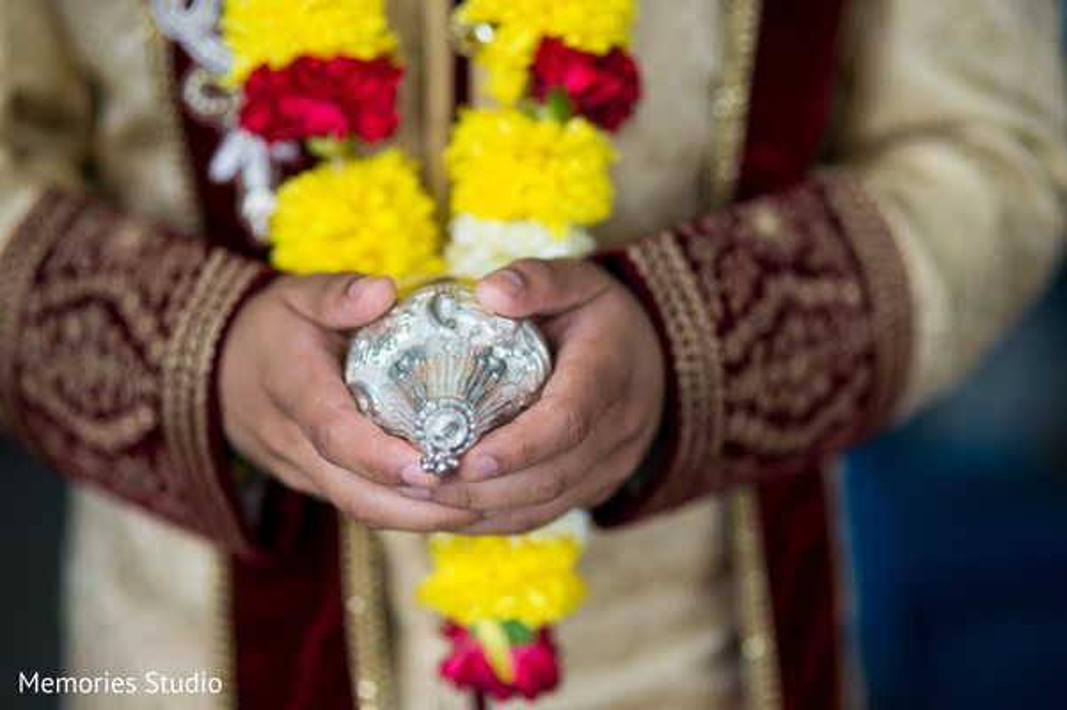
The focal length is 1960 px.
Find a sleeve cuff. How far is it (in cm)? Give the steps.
Location: (767, 338)
Opposite edges: (618, 522), (863, 189)
Span in the image = √((863 - 618)² + (522 - 189)²) = 413 px
Real span ≈ 18.2 cm
Depth = focal length · real span / span in the image = 1960 · 18.2 / 413 = 86.4 cm
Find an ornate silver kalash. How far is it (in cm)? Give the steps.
Location: (444, 371)
Opposite edges: (345, 380), (549, 361)
Span in the image = √((549 - 345)² + (380 - 361)²) = 205 px
Real span ≈ 7.5 cm
Depth = focal length · real span / span in the image = 1960 · 7.5 / 205 = 71.7 cm
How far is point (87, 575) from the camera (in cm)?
100.0
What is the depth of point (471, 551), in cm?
79.9
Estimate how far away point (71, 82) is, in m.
0.909
